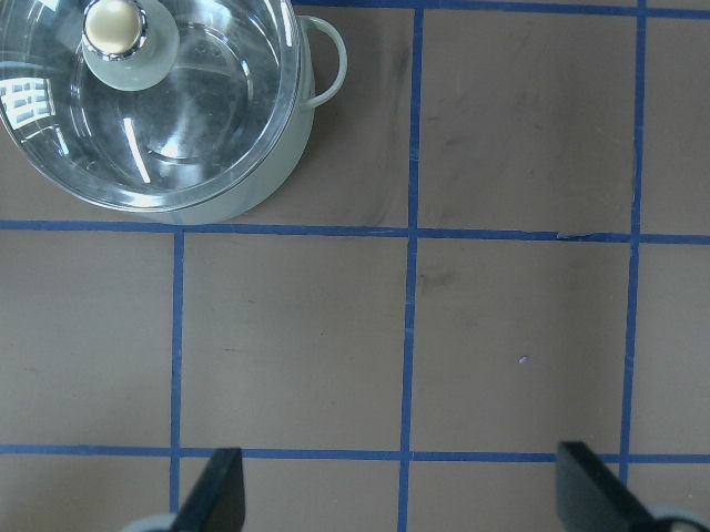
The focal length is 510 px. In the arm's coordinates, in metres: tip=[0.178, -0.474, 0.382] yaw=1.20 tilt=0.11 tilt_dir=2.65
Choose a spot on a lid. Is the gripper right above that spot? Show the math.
Lid: pixel (146, 111)
Going straight down, the gripper lands at: (366, 327)
Error right in the image ≈ -0.198 m
Error up in the image ≈ 0.208 m
Image right, in the arm's axes = (cos(yaw), sin(yaw)) = (cos(1.20), sin(1.20)) = (0.362, 0.932)
Image up, in the arm's axes = (-sin(yaw), cos(yaw)) = (-0.932, 0.362)
Move = error right × image right + error up × image up = -0.198 × (0.362, 0.932) + 0.208 × (-0.932, 0.362) = (-0.266, -0.109) m
Goal = tip + move = (0.178, -0.474) + (-0.266, -0.109) = (-0.088, -0.583) m
Length of the move = √((-0.266)² + (-0.109)²) = 0.287 m
Lined up (within 0.02 m)? 0.287 ≥ 0.02, so no
